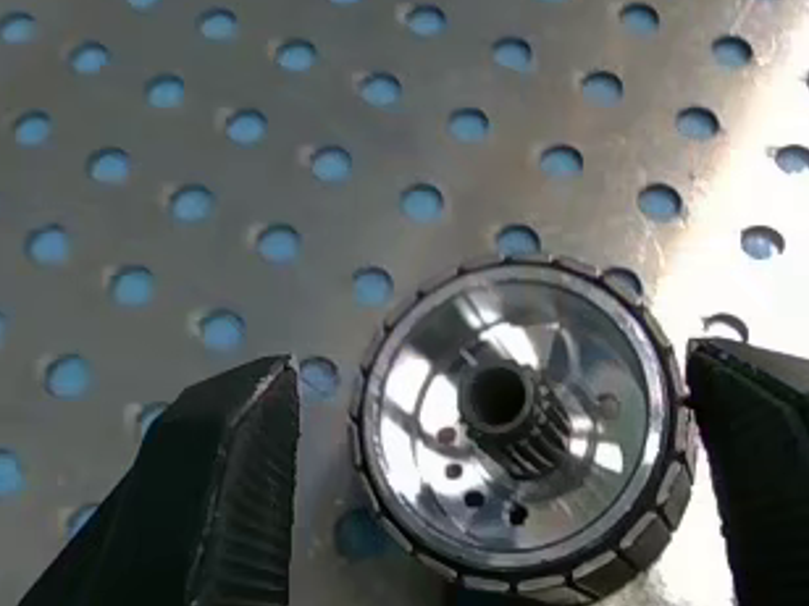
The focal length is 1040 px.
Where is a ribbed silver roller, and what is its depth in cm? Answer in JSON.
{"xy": [518, 423], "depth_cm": 12.1}
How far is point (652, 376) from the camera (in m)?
0.122
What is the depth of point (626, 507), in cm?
11.8
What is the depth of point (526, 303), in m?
0.135
